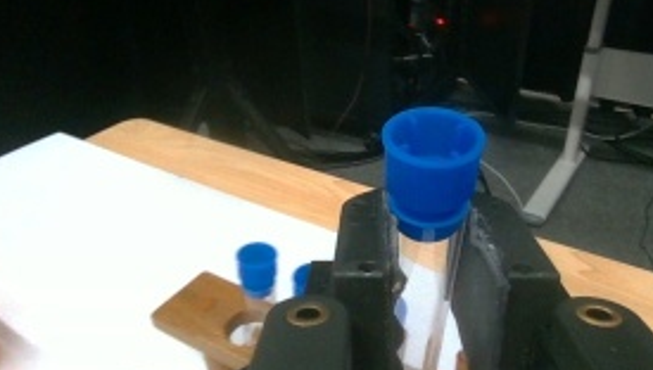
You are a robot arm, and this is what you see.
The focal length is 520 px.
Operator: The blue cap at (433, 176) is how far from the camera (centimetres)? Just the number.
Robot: 6.8
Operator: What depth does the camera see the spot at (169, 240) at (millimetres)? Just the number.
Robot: 429
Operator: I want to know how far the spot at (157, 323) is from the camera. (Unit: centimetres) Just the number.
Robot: 23.9
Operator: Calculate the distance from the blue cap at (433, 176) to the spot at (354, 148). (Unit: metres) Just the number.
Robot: 1.689
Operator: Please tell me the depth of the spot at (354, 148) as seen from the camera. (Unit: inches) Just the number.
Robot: 68.9
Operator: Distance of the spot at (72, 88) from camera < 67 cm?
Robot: no
